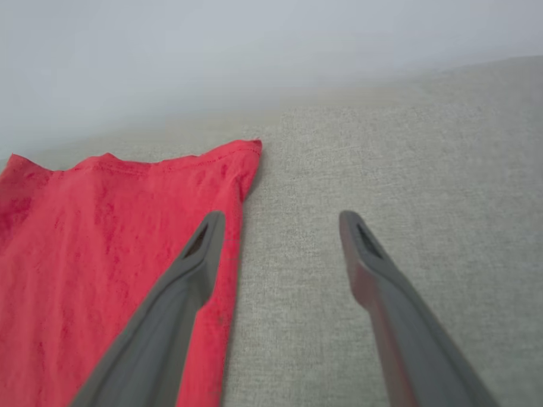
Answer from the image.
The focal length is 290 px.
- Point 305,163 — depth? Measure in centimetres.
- The depth is 24.7 centimetres.
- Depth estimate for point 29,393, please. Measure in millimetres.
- I'd say 192 millimetres.
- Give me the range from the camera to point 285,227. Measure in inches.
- Roughly 8.4 inches.
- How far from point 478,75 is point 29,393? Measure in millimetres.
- That's roughly 460 millimetres.
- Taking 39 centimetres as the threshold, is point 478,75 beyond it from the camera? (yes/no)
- no
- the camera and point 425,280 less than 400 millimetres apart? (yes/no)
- yes
